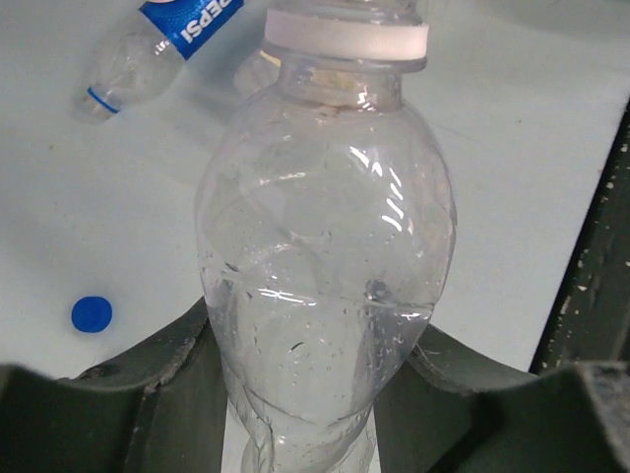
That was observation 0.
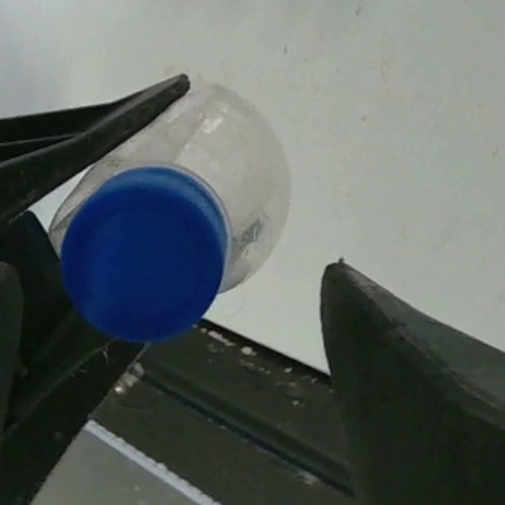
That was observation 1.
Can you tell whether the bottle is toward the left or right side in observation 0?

left

